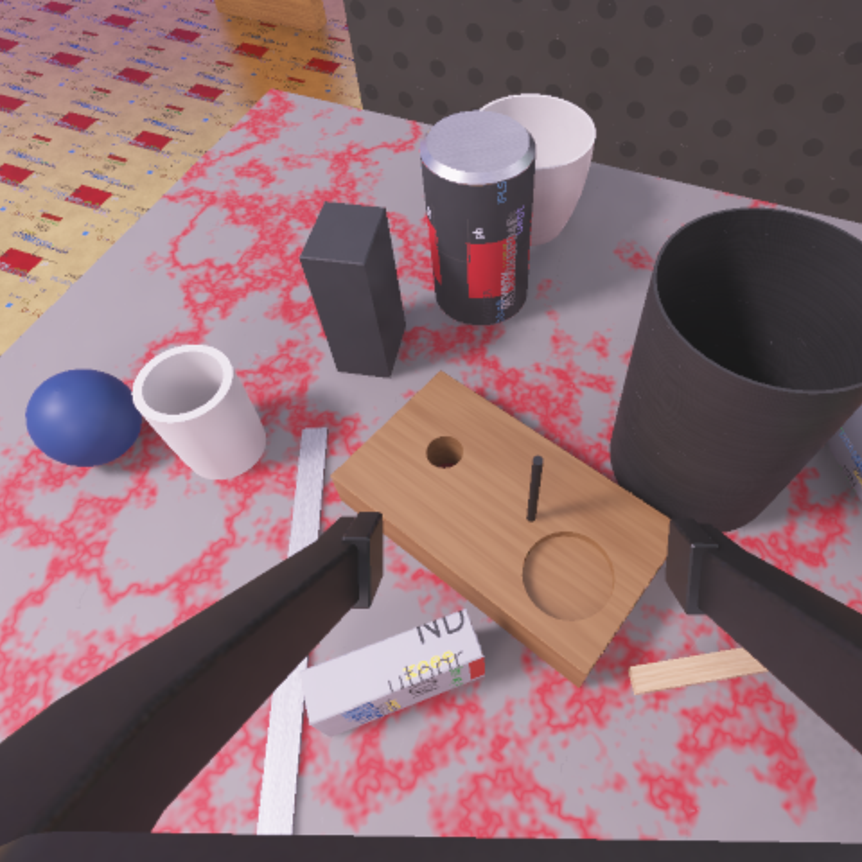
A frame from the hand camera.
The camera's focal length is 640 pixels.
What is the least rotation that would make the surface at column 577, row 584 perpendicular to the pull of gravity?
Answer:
0 deg
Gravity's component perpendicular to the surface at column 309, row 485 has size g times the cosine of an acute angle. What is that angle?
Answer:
0 deg
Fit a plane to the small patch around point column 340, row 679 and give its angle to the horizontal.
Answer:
0 deg
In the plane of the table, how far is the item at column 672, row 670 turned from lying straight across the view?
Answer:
6 deg
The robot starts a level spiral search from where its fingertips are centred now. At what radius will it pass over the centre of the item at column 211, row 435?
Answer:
22 centimetres
